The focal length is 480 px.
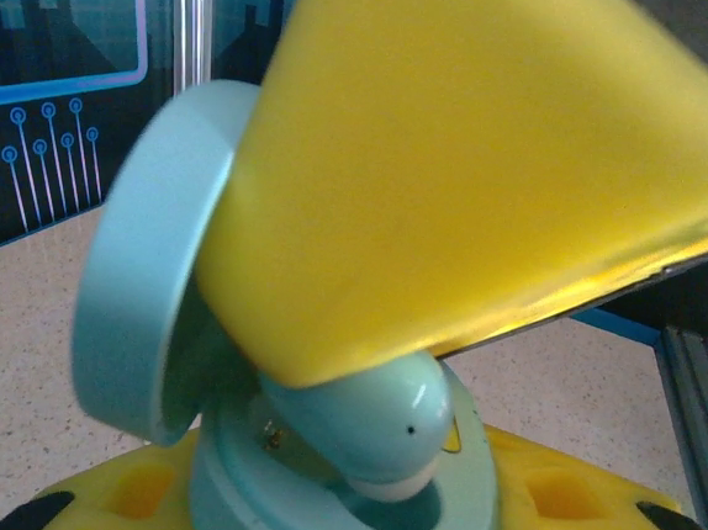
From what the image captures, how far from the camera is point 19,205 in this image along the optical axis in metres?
0.547

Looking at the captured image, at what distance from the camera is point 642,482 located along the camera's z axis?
0.392 meters

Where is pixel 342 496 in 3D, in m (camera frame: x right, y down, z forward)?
(-0.001, 0.025, 0.051)

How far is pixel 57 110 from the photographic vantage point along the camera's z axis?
55.2 cm

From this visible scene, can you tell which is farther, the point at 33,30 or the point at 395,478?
the point at 33,30

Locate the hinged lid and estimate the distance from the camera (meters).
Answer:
(137,274), 0.037 meters

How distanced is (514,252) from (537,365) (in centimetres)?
51.4

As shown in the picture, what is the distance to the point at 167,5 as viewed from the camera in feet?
2.116

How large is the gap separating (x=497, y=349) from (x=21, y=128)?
1.880 feet

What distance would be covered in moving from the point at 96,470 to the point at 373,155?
6.2 centimetres

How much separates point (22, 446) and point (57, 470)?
34mm

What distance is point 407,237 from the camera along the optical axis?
0.031 m

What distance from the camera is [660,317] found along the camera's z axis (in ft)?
2.000

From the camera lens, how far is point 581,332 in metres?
0.567

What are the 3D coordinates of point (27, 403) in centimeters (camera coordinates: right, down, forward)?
(-24.6, 10.5, 35.3)

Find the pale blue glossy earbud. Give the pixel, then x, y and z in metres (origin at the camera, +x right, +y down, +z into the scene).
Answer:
(376,424), at (0.002, 0.014, 0.042)

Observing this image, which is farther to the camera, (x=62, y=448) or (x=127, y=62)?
(x=127, y=62)

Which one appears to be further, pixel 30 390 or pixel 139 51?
pixel 139 51

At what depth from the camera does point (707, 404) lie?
1.604 ft
